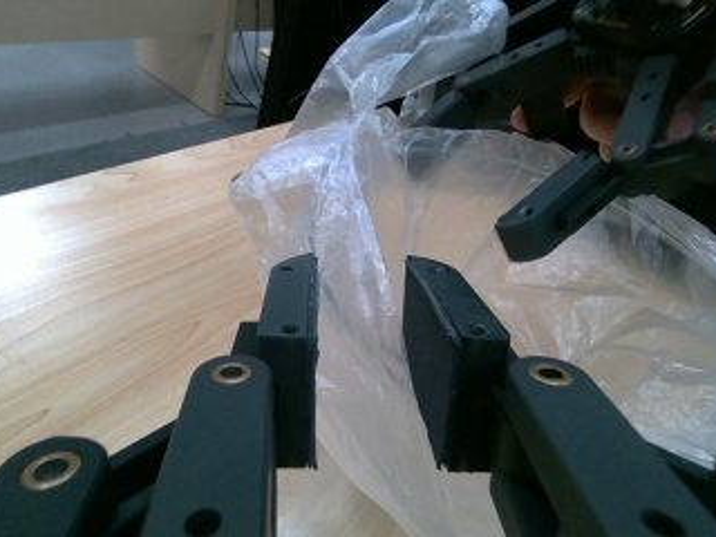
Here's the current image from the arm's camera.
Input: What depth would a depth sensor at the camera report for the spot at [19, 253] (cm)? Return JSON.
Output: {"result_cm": 30.5}
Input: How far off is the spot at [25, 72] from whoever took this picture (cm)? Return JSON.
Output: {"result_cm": 180.6}
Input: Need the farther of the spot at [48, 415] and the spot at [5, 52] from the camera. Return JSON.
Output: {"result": "spot at [5, 52]"}
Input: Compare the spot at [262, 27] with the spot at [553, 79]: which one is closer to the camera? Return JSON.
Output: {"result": "spot at [553, 79]"}
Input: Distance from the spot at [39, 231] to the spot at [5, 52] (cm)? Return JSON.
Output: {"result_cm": 217.0}
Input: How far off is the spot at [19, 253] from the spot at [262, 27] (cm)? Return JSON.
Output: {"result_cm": 183.6}
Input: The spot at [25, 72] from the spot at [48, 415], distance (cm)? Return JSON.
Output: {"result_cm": 212.9}
